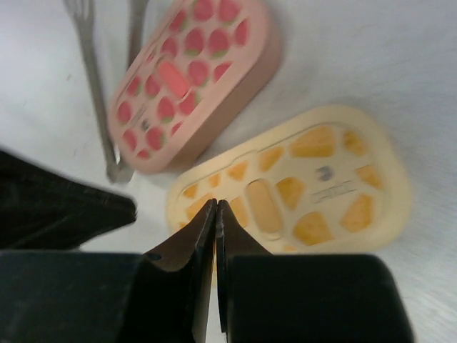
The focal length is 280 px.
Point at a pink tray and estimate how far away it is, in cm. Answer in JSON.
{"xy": [211, 53], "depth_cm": 22.8}
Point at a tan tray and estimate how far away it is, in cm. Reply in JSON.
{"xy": [319, 184], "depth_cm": 19.1}
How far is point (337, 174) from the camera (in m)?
0.186
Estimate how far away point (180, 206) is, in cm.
24.8
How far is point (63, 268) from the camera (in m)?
0.033
